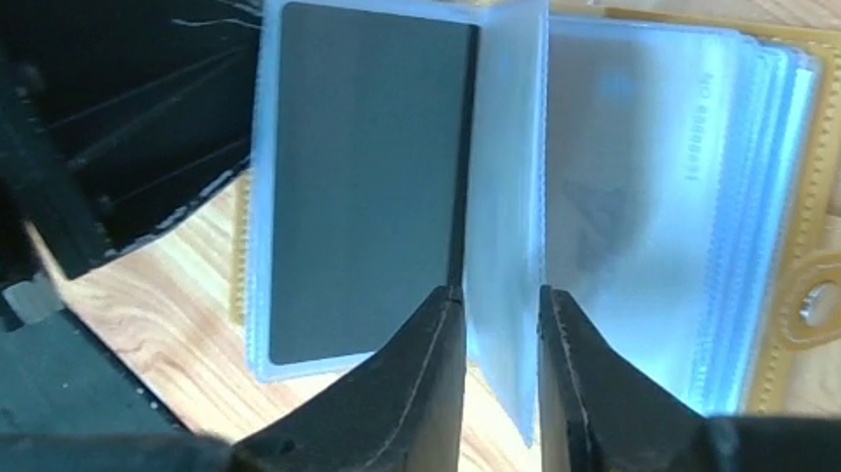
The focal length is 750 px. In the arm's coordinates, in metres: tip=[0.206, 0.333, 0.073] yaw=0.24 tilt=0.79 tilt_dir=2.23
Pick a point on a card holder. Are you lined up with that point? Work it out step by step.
Card holder: pixel (822, 249)
Where the gripper would land if lowered vertically: (511, 282)
Gap right in the image ≈ 0.065 m
Gap up in the image ≈ 0.005 m
Image right, in the arm's axes = (cos(yaw), sin(yaw)) = (cos(0.24), sin(0.24)) = (0.971, 0.238)
Image up, in the arm's axes = (-sin(yaw), cos(yaw)) = (-0.238, 0.971)
Move = gap right · image right + gap up · image up = 0.065 · (0.971, 0.238) + 0.005 · (-0.238, 0.971) = (0.062, 0.020) m
Target = tip + move = (0.206, 0.333) + (0.062, 0.020) = (0.268, 0.353) m
Distance to move = √(0.062² + 0.020²) = 0.065 m
Lined up (within 0.02 m)? 0.065 ≥ 0.02, so no
